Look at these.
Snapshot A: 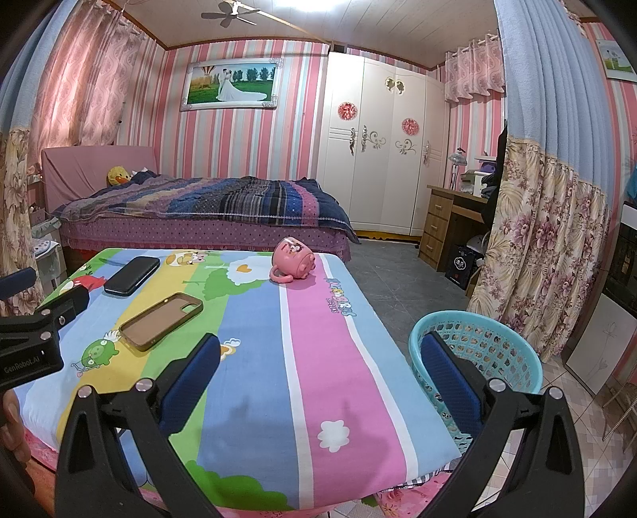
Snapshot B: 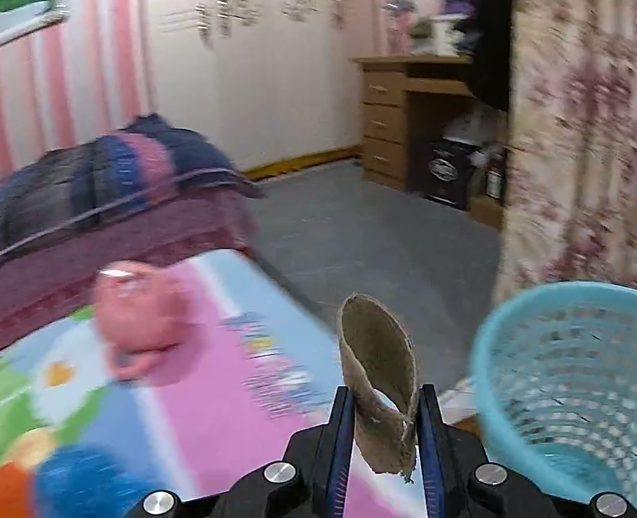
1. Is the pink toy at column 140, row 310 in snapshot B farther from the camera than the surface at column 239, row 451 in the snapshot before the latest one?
yes
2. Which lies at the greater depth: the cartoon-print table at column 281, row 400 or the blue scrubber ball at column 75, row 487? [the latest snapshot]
the cartoon-print table
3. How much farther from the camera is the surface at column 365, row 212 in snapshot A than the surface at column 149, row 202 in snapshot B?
5.6ft
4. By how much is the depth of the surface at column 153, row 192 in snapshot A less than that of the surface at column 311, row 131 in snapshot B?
4.1ft
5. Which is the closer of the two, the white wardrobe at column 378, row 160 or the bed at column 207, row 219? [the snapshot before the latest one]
the bed
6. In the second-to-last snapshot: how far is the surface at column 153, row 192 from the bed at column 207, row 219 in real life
~2.2ft
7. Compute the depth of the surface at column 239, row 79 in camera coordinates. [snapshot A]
~7.9ft
